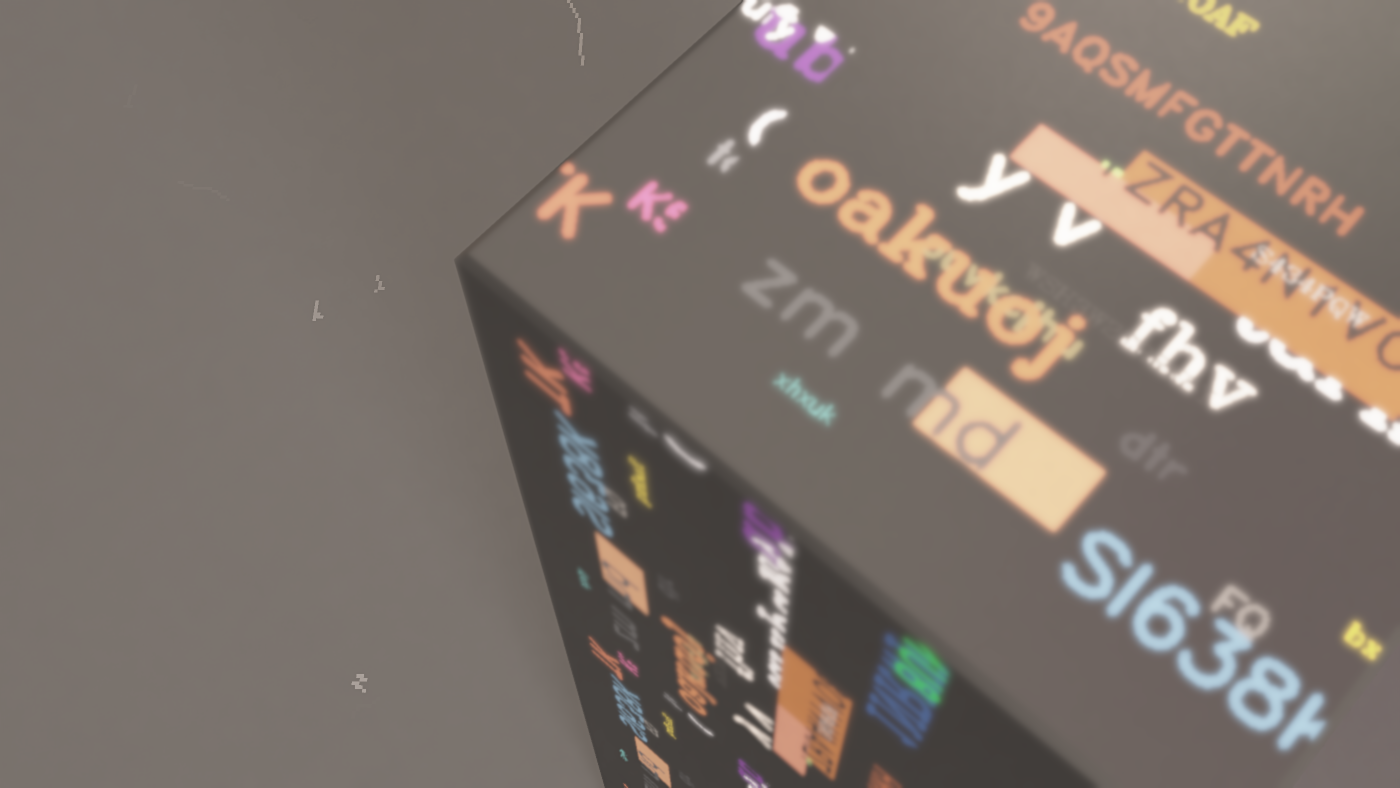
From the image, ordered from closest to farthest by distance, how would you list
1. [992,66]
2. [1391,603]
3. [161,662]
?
[1391,603]
[992,66]
[161,662]

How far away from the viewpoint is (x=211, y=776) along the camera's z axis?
31.1 cm

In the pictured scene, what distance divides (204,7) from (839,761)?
29.7 cm

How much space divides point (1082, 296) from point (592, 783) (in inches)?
8.12

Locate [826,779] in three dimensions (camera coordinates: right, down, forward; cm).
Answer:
(1.2, 3.8, 16.3)

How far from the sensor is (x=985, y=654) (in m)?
0.11

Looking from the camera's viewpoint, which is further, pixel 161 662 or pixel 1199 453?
pixel 161 662

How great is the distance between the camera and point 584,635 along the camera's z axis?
0.655ft

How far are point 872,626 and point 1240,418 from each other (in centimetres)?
3.0

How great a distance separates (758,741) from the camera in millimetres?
173

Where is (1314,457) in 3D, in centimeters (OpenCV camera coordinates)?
(4.4, 0.5, 11.9)

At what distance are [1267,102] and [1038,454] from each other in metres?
0.04

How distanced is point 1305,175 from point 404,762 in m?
0.23

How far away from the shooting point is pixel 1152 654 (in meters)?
0.11

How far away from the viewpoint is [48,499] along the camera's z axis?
1.104 feet

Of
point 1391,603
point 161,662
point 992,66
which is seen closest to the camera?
point 1391,603

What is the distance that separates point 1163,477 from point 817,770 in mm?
59

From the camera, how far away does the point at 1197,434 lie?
12.0 cm

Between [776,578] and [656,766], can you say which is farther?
[656,766]

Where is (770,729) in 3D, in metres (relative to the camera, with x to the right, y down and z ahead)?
(0.007, 0.033, 0.165)

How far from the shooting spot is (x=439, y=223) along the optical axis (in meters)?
0.36

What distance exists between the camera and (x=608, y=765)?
262 millimetres

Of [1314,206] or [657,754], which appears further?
[657,754]
